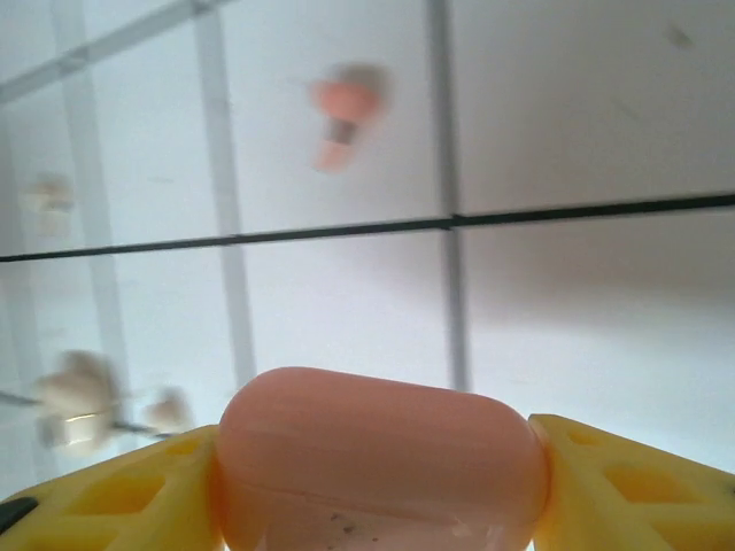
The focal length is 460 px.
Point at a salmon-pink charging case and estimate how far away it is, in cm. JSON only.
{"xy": [338, 462], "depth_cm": 7.2}
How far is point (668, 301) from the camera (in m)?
0.122
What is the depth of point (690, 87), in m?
0.114
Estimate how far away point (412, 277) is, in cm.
15.9
